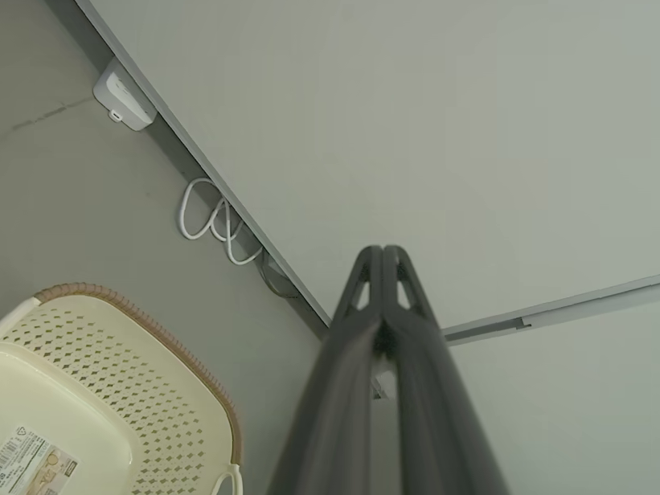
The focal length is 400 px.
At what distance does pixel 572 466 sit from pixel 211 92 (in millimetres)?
1455

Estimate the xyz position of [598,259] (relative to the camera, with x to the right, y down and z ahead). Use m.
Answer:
(0.530, 0.025, 0.704)

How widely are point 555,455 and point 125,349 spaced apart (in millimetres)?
1266

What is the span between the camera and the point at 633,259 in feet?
2.260

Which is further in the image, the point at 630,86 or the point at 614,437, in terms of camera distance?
the point at 614,437

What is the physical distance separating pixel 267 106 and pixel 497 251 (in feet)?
1.639

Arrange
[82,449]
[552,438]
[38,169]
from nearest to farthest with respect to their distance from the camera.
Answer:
[82,449], [38,169], [552,438]

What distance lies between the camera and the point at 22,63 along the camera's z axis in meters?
0.578

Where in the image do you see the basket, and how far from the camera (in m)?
(64, 427), 0.485 m

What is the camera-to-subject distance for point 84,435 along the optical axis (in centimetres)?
50.1

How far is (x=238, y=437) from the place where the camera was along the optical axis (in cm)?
49.6

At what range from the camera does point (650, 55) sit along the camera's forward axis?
0.480 metres

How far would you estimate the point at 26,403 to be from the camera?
0.462m

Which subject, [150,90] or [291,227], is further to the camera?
[291,227]

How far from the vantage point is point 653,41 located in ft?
1.538

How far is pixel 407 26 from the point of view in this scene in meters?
0.532

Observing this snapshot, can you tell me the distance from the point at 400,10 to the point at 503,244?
45.5cm

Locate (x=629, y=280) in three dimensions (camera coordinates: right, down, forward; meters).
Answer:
(0.615, 0.070, 0.721)
